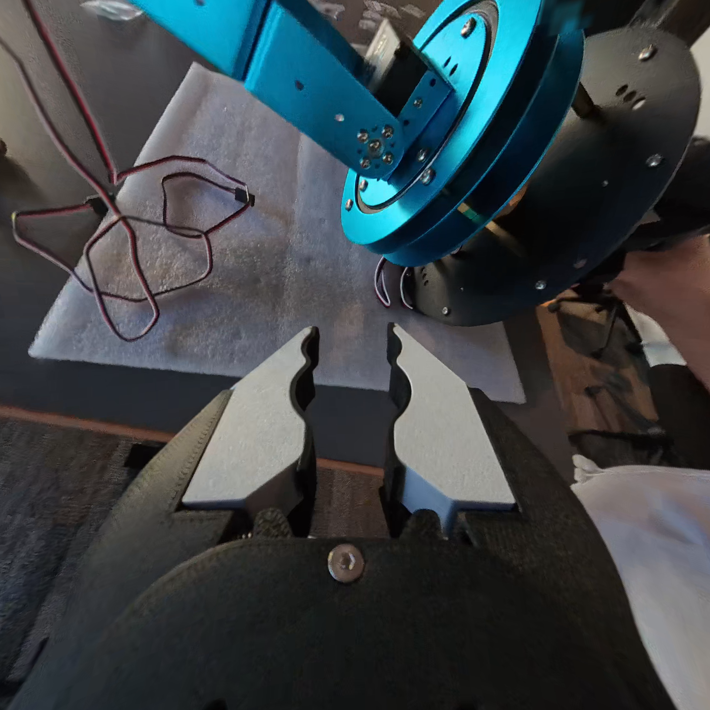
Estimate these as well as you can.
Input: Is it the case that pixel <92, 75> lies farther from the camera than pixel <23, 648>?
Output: No.
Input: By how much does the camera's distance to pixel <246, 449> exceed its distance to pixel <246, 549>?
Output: 2.3 cm.
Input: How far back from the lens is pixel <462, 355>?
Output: 21.1 cm.
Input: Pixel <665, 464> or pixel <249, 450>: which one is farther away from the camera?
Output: Pixel <665, 464>.
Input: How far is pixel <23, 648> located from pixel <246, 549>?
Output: 128.9 cm.
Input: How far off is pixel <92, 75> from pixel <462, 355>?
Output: 36.6 cm.
